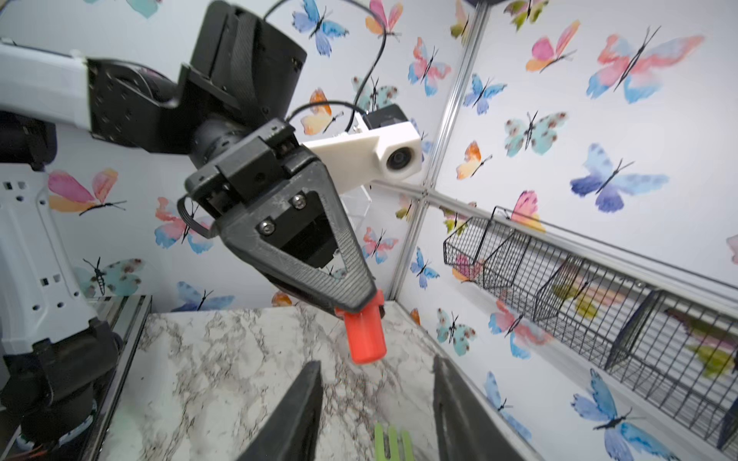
(1) What move in the plane perpendicular to the gripper's axis makes the tool tip face the red cap seen at column 370, row 320 head-on? Roughly is fine.
Solution: 0 cm to the left, 1 cm up
(2) Would the red cap seen at column 370, row 320 remain out ahead of the end effector after it moves 3 cm forward? Yes or no?
Solution: no
